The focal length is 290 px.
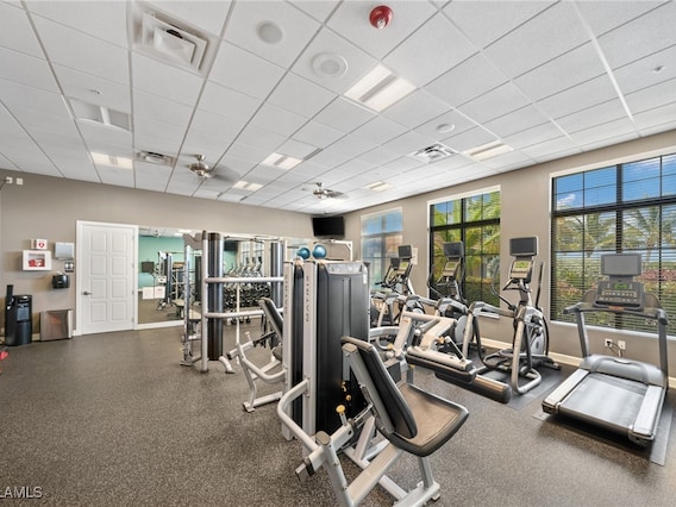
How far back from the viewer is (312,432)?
2.26 m

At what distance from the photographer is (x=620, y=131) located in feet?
12.1

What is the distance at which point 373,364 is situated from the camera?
54.9 inches

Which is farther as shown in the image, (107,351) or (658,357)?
(107,351)

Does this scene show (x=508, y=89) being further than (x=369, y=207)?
No

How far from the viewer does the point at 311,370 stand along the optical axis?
2251mm

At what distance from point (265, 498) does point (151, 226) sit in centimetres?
684

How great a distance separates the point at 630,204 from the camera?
4.02m

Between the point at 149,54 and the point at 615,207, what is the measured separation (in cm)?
596

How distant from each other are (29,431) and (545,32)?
5.38 metres

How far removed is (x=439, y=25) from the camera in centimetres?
212

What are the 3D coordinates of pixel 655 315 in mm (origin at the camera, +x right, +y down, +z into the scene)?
(3479, 685, 3132)

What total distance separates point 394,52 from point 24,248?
7346 millimetres

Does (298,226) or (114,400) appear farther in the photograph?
(298,226)

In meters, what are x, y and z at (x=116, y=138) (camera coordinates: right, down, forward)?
(-3.11, -1.61, 4.11)

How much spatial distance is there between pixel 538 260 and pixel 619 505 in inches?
148

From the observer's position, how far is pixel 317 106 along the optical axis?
3.22 metres

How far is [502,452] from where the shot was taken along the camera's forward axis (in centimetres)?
232

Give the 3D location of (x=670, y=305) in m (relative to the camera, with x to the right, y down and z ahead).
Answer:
(4.29, 0.67, 3.68)

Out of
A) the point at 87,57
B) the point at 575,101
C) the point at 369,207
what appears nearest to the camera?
the point at 87,57

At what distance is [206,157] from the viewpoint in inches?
188

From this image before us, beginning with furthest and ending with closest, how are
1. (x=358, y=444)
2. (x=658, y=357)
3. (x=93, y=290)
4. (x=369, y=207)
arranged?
(x=369, y=207) > (x=93, y=290) > (x=658, y=357) > (x=358, y=444)

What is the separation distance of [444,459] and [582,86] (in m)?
3.62
